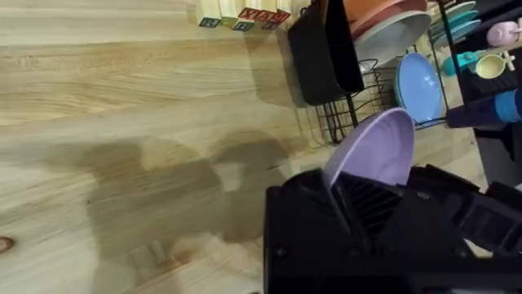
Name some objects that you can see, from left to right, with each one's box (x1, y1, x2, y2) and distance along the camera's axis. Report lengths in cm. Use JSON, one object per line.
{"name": "wooden letter block", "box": [199, 17, 220, 28], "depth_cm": 46.8}
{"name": "wooden letter block", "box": [219, 17, 237, 29], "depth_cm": 48.9}
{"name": "wooden letter block", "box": [232, 21, 254, 32], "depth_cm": 50.2}
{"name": "wooden letter block", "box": [238, 7, 261, 20], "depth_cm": 47.1}
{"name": "wooden letter block", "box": [255, 11, 276, 22], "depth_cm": 48.8}
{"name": "wooden letter block", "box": [262, 21, 281, 30], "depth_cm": 53.0}
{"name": "wooden letter block", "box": [270, 10, 290, 23], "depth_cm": 50.2}
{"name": "black plastic utensil holder", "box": [288, 0, 364, 105], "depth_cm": 44.3}
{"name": "black dish rack", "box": [289, 0, 449, 144], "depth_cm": 44.3}
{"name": "white plate", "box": [355, 11, 431, 67], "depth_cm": 59.3}
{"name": "blue bowl", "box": [395, 52, 442, 123], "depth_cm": 72.5}
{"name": "white plate", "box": [433, 20, 481, 49], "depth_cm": 75.3}
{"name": "blue cup", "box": [495, 89, 522, 122], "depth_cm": 46.8}

